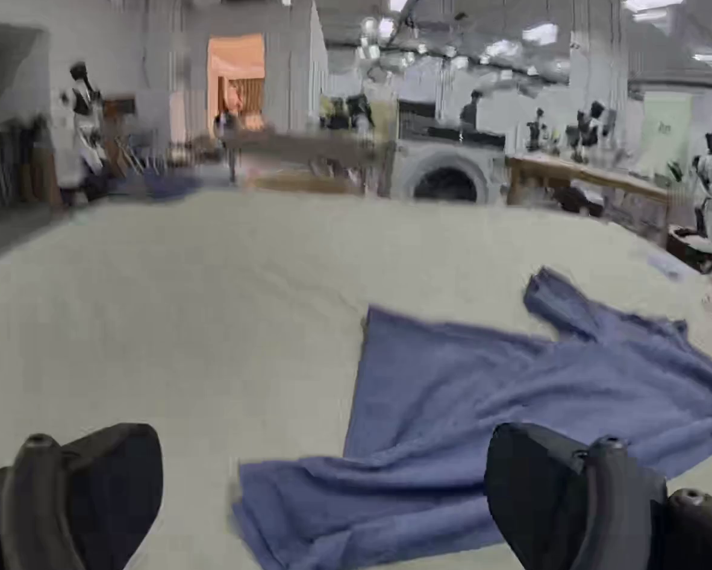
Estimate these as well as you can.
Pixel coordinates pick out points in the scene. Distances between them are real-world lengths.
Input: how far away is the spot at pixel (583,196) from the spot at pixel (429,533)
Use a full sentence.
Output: The estimated distance from the spot at pixel (583,196) to the spot at pixel (429,533) is 188.7 inches.
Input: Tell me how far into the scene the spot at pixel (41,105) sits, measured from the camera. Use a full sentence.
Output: By my estimate, the spot at pixel (41,105) is 109.3 inches from the camera.
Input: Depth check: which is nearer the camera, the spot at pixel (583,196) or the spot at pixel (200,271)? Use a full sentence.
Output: Of the spot at pixel (200,271) and the spot at pixel (583,196), the one nearer the lens is the spot at pixel (200,271).
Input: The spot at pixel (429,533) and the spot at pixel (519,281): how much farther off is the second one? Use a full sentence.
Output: The distance from the camera to the spot at pixel (519,281) exceeds that to the spot at pixel (429,533) by 16.4 inches.
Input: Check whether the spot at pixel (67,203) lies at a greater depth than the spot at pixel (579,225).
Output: Yep
